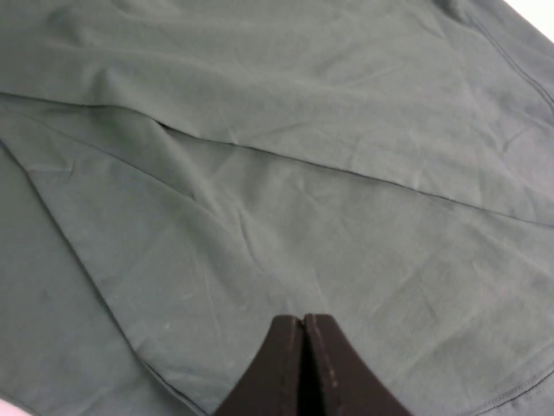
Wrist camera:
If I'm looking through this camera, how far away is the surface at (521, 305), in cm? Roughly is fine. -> 33 centimeters
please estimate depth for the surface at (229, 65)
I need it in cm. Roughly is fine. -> 39 centimeters
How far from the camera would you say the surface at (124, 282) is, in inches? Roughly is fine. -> 12 inches
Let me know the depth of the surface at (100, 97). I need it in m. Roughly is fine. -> 0.36 meters
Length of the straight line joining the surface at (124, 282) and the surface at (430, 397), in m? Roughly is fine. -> 0.19 meters
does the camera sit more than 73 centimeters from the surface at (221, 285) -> no
